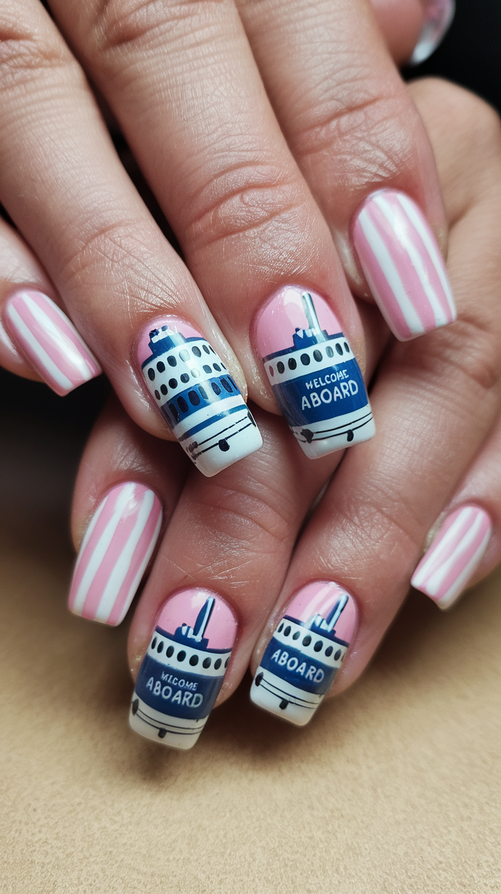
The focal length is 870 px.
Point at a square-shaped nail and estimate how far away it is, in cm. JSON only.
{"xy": [312, 372], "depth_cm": 9.0}
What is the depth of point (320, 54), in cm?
9.6
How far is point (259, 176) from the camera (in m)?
0.09
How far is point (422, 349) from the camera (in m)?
0.11
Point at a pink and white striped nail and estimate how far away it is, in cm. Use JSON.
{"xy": [403, 265], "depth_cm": 9.6}
